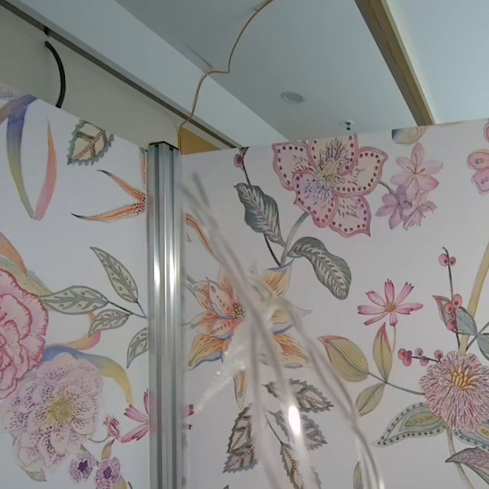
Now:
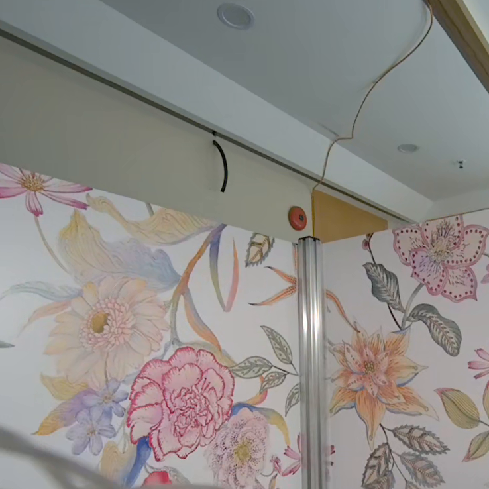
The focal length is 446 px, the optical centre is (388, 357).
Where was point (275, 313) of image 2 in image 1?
[113, 233]
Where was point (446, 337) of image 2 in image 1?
[334, 277]
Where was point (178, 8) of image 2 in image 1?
out of view
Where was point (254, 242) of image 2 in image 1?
[81, 134]
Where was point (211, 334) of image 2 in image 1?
[9, 247]
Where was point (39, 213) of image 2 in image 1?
out of view
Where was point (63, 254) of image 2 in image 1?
out of view
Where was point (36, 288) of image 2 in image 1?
out of view
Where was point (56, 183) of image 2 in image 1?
out of view
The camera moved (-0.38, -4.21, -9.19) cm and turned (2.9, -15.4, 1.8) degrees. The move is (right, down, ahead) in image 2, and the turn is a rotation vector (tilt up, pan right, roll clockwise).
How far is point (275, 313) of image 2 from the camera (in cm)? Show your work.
Same point in image 1: (113, 233)
Lens distortion: small, but non-square pixels can throw off triangulation
Depth ≈ 78.2 cm
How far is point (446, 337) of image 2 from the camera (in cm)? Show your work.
Same point in image 1: (334, 277)
Lens distortion: small, but non-square pixels can throw off triangulation
Depth ≈ 70.6 cm
